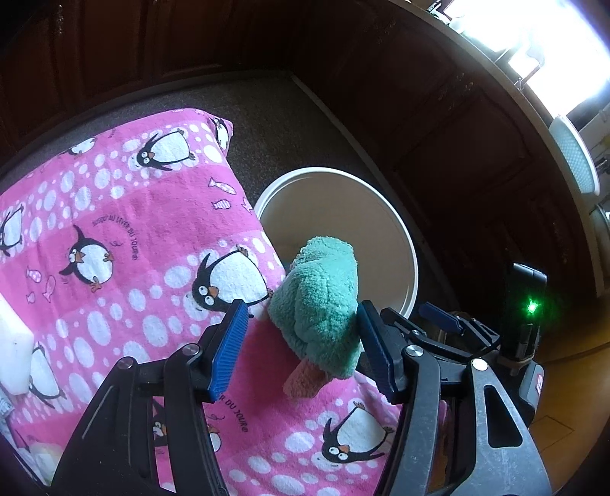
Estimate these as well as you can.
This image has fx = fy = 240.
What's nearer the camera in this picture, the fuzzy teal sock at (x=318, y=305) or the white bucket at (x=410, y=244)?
Should be the fuzzy teal sock.

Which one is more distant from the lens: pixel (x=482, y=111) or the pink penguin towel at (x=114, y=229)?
My answer is pixel (x=482, y=111).

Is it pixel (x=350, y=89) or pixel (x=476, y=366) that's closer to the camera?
Pixel (x=476, y=366) is nearer.

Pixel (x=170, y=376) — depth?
60 millimeters.

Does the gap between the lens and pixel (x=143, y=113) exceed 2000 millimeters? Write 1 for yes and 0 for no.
0

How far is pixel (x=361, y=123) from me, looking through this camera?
976 millimeters from the camera.

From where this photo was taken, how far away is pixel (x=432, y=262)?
Roughly 971 millimeters.

